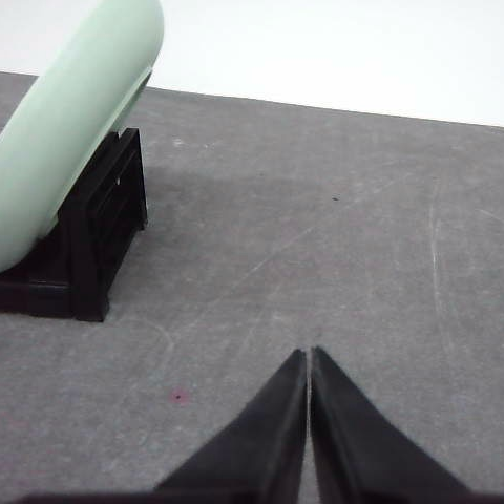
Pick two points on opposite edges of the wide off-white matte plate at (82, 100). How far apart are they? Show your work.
Actual span ≈ 4.0 cm
Edges: (17, 109), (90, 157)
Span in the image = √((90 − 17)² + (157 − 109)²) = 87 px
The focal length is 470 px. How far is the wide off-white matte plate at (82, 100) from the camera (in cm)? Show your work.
Depth = focal length × actual span ÷ span in the image = 470 × 4.0 ÷ 87 = 21.6 cm
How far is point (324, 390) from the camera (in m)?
0.098
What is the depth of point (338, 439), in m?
0.079
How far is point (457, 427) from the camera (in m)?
0.249
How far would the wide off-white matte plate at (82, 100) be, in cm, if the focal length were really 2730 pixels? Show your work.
Depth = focal length × actual span ÷ span in the image = 2730 × 4.0 ÷ 87 = 125.5 cm
